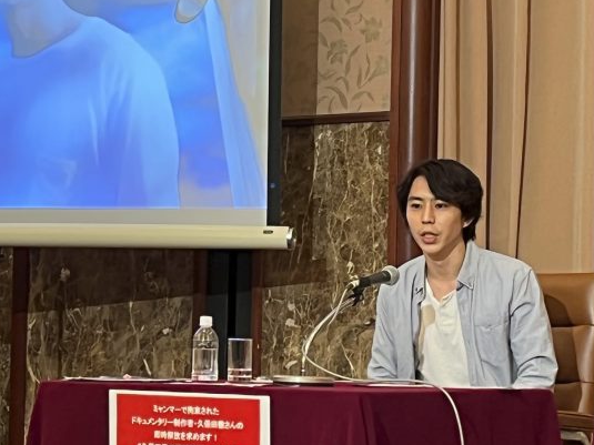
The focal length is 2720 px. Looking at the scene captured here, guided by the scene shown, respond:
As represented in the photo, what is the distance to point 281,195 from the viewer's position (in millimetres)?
8701

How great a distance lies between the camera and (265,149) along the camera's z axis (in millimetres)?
8329

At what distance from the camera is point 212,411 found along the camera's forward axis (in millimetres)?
5245

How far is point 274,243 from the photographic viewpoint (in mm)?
8138

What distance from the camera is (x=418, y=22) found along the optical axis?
865 centimetres

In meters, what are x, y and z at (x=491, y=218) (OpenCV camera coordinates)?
(0.62, -0.01, 8.64)

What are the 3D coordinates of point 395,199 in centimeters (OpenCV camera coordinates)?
(32, -7, 869)

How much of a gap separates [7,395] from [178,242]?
1.38 meters

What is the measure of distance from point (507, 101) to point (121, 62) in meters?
1.23

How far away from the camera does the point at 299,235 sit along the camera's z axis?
900 centimetres

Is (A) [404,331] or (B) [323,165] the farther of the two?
(B) [323,165]

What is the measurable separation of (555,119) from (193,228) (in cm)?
117

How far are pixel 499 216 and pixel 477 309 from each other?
2.00 metres

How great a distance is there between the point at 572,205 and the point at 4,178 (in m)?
1.82

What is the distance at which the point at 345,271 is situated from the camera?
8803 mm

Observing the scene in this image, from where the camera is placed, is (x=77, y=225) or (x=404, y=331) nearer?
(x=404, y=331)

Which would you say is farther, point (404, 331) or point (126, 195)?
point (126, 195)

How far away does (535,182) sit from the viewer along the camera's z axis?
8.48m

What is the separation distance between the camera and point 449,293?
678 cm

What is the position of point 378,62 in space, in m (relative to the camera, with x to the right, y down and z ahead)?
(0.26, -0.52, 8.82)

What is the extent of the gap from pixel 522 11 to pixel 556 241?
0.72 m
